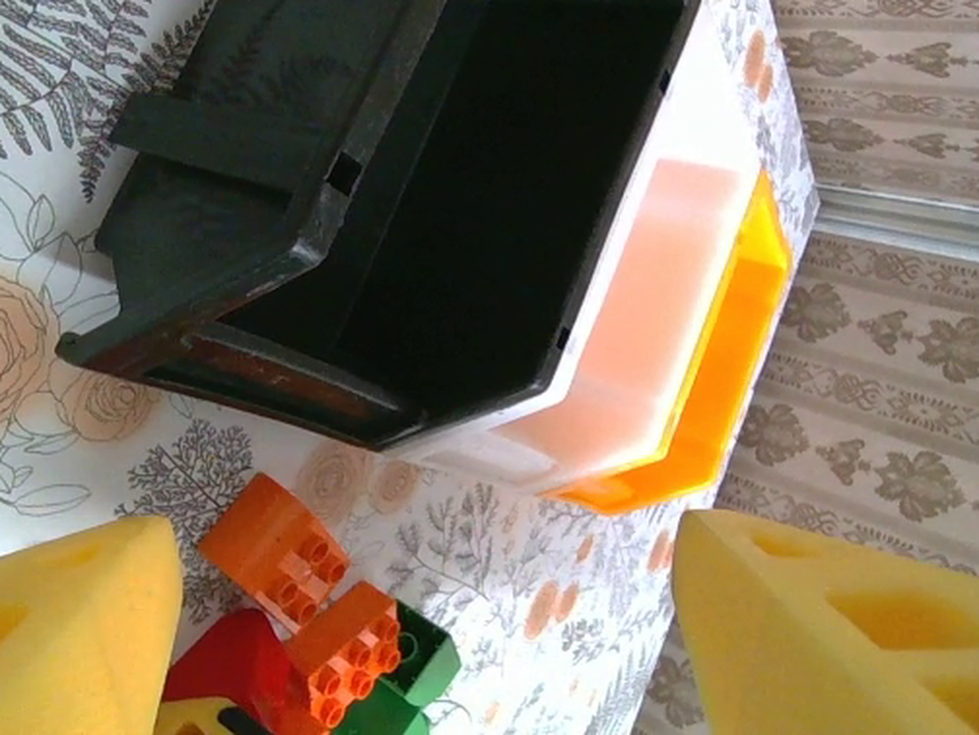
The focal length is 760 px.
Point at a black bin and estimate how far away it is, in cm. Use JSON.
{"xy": [426, 94], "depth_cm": 27.1}
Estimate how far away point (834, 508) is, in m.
0.752
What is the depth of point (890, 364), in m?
0.769
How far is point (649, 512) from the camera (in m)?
0.608
